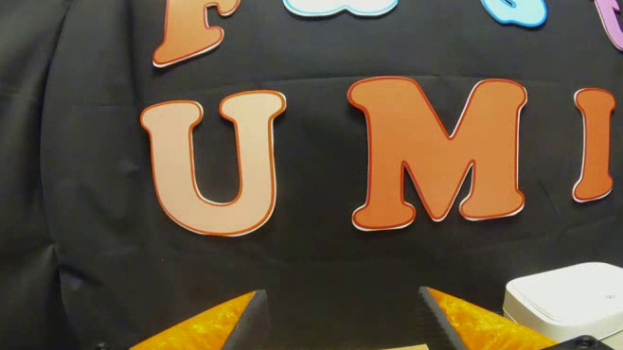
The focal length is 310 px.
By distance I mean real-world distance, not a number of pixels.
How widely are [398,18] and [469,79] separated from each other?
0.590 feet

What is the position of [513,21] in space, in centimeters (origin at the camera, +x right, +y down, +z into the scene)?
(37.9, -33.1, 41.1)

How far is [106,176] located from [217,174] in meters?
0.292

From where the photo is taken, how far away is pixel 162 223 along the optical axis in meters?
0.576

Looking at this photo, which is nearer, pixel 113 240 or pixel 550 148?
pixel 550 148

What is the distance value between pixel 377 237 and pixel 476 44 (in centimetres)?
43.5

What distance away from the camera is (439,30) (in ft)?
1.478

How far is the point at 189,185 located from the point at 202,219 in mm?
76

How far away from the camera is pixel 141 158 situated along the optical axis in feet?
1.924

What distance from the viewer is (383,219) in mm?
491

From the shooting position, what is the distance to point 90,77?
53.6 cm

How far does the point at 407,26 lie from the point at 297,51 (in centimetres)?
20.5

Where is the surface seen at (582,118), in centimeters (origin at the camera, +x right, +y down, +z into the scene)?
(51.5, -11.5, 39.8)

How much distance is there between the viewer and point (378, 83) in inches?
18.67

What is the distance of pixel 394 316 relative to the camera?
1.671 feet

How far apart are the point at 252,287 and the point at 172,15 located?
66.9cm

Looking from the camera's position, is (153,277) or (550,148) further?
(153,277)

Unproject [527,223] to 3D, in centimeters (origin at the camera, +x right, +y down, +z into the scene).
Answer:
(39.3, 10.9, 44.9)

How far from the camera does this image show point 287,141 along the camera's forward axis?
0.511m

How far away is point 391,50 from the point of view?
470 mm
